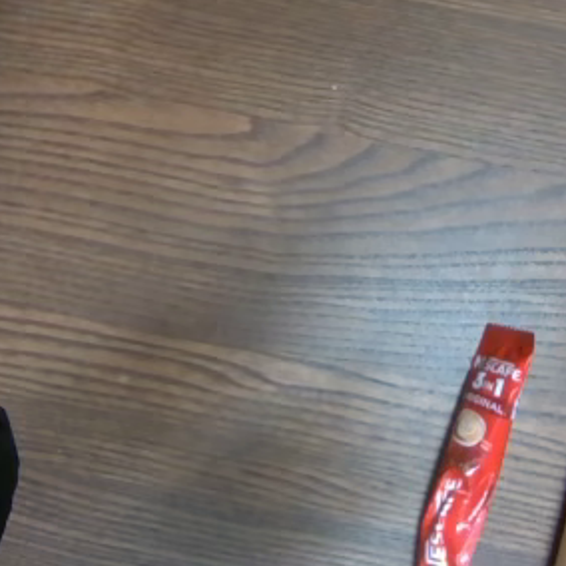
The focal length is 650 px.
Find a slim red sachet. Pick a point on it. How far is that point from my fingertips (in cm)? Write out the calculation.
Where the fingertips would meet: at (342, 443), depth ≈ 9.5 cm
Slim red sachet: at (453, 521), depth ≈ 30.5 cm
Ahead = object depth - fingertip depth = 30.5 - 9.5 = 21.0 cm
Right of the fingertips ≈ 5.0 cm
Down from the fingertips ≈ 11.2 cm
Distance = sqrt(ahead^2 + right^2 + down^2) = sqrt(21.0^2 + 5.0^2 + 11.2^2) = 24.3 cm
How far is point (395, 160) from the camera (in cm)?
35.4
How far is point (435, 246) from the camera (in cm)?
34.5
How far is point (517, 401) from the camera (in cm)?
31.1
